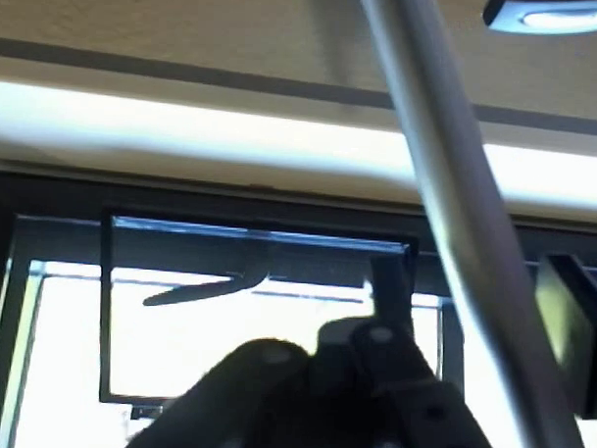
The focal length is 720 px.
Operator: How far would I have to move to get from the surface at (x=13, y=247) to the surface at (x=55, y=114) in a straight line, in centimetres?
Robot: approx. 12.4 cm
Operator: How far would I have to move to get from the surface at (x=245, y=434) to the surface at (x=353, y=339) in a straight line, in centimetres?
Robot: approx. 3.2 cm
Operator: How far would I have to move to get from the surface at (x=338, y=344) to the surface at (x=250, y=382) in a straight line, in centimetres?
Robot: approx. 1.9 cm
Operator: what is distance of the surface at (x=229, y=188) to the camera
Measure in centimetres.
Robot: approx. 60.0 cm
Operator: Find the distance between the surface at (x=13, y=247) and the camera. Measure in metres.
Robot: approx. 0.572 m
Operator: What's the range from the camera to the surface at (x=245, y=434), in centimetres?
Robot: approx. 10.1 cm
